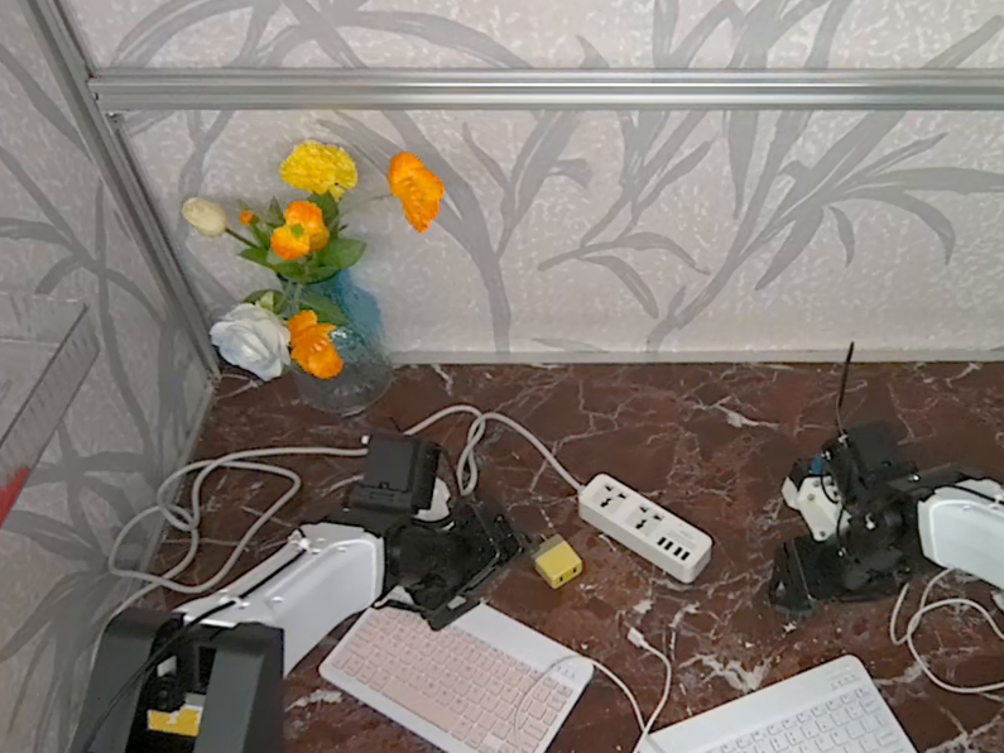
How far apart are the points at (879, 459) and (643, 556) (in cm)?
32.1
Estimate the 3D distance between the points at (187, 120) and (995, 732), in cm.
105.3
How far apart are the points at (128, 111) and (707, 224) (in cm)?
64.8
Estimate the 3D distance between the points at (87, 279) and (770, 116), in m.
0.758
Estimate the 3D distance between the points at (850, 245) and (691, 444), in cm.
31.6
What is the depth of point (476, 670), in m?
0.949
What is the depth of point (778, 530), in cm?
107.0
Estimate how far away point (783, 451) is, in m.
1.147
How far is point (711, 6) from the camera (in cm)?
92.3
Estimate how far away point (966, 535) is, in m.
0.668
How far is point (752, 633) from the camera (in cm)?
97.5
